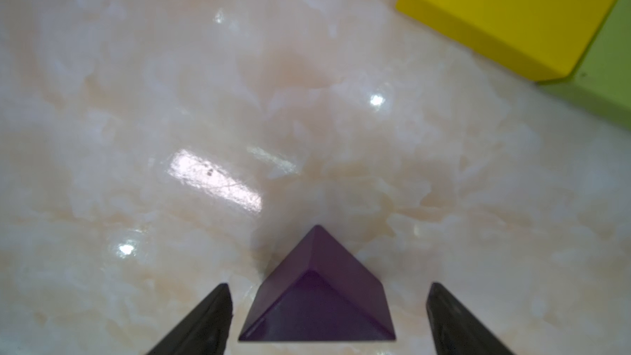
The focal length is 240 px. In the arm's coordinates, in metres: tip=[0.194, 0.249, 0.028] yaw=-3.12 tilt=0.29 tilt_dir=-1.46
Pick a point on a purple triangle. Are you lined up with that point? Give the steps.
Purple triangle: at (316, 293)
Going straight down, the gripper lands at: (330, 300)
Gap right in the picture ≈ -0.005 m
Gap up in the picture ≈ 0.011 m
Picture right, in the arm's axes = (cos(yaw), sin(yaw)) = (cos(-3.12), sin(-3.12)) = (-1.000, -0.022)
Picture up, in the arm's axes = (-sin(yaw), cos(yaw)) = (0.022, -1.000)
Move = gap right × picture right + gap up × picture up = -0.005 × (-1.000, -0.022) + 0.011 × (0.022, -1.000) = (0.005, -0.011) m
Target = tip + move = (0.194, 0.249) + (0.005, -0.011) = (0.199, 0.238) m
Length of the move = √(0.005² + (-0.011)²) = 0.012 m
Lined up (within 0.02 m)? 0.012 < 0.02, so yes
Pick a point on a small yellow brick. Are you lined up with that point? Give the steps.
Small yellow brick: at (512, 14)
Going straight down, the gripper lands at: (330, 300)
Gap right in the picture ≈ 0.057 m
Gap up in the picture ≈ 0.098 m
Picture right, in the arm's axes = (cos(yaw), sin(yaw)) = (cos(-3.12), sin(-3.12)) = (-1.000, -0.022)
Picture up, in the arm's axes = (-sin(yaw), cos(yaw)) = (0.022, -1.000)
Move = gap right × picture right + gap up × picture up = 0.057 × (-1.000, -0.022) + 0.098 × (0.022, -1.000) = (-0.055, -0.099) m
Target = tip + move = (0.194, 0.249) + (-0.055, -0.099) = (0.139, 0.150) m
Length of the move = √((-0.055)² + (-0.099)²) = 0.113 m
Lined up (within 0.02 m)? 0.113 ≥ 0.02, so no
